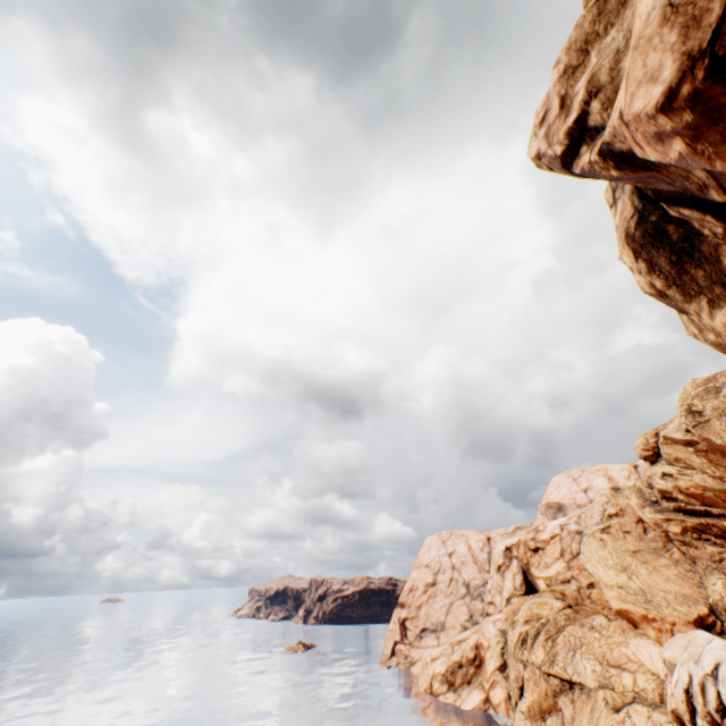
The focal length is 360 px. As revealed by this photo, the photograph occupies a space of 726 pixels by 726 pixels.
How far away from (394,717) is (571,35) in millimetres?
76081

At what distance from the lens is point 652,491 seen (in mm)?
38594

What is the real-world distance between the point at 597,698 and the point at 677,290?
51.7m

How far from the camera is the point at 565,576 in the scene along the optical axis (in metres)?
57.3

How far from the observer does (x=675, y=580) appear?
38.2 meters

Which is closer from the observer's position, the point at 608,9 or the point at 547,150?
the point at 608,9

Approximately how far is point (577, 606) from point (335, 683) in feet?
161

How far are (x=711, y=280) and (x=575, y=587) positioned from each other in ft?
211

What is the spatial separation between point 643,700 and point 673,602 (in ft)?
32.8

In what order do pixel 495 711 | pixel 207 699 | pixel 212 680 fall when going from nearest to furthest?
pixel 495 711
pixel 207 699
pixel 212 680

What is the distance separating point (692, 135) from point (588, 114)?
3.61 m

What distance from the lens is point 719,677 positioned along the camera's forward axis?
29625mm

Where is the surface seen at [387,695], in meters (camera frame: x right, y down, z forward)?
(4.24, 57.84, 63.06)

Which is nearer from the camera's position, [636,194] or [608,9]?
[608,9]

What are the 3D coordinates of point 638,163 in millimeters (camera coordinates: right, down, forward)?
(4375, -3166, 5773)

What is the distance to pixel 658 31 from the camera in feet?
12.5

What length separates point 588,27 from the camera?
6.70 m

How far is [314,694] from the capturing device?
213 ft

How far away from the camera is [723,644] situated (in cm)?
3138

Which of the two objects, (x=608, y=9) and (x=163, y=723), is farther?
(x=163, y=723)

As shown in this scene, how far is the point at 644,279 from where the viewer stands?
27.3 feet

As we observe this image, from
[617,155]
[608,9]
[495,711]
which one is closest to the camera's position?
[617,155]

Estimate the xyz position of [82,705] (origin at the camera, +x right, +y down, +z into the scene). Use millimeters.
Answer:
(-49645, 60477, 64188)
